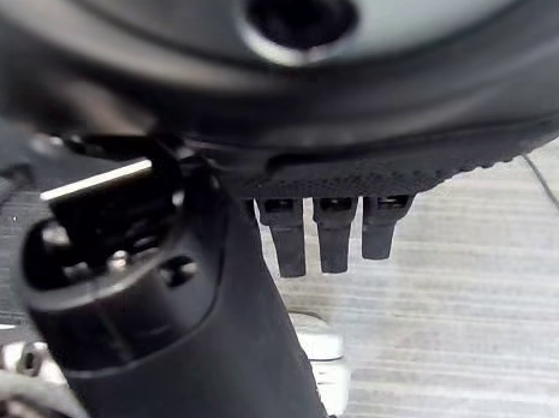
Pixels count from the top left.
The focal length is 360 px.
the point at <375, 274> vs the point at <257, 405> farther - The point at <375, 274>.
the point at <382, 310> vs the point at <250, 275> farther - The point at <382, 310>.
the point at <120, 35> vs the point at <525, 327> farther - The point at <525, 327>.
